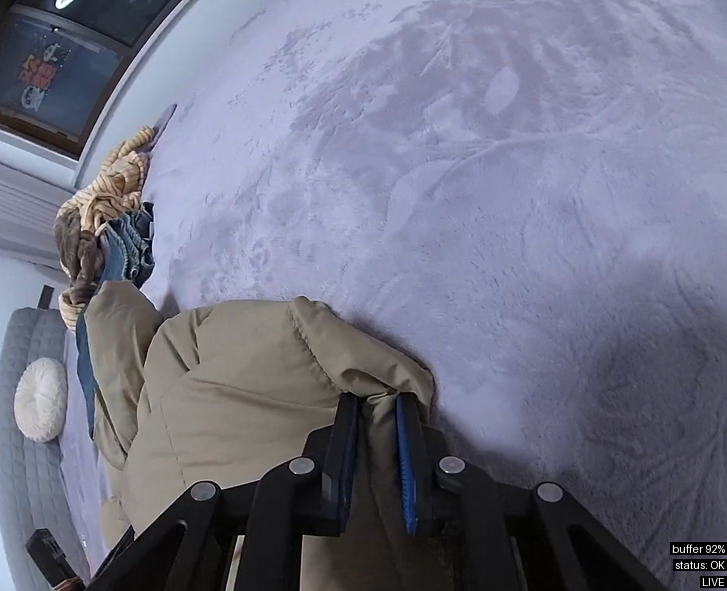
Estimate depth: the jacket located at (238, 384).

It's 13.2 cm away.

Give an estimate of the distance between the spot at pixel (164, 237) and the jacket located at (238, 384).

Close to 30.1 cm.

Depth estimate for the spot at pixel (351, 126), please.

Somewhere near 15.3 cm.

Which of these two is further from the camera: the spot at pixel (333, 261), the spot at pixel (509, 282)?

the spot at pixel (333, 261)

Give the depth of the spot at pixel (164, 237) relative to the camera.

Somewhere near 33.8 cm.

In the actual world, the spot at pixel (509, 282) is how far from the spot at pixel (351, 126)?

I get 11.6 cm.

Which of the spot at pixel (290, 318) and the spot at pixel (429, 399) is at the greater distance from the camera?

Probably the spot at pixel (290, 318).

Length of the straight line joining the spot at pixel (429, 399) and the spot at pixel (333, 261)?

Straight line: 6.6 cm.

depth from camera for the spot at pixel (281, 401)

Depth: 12.4 cm.

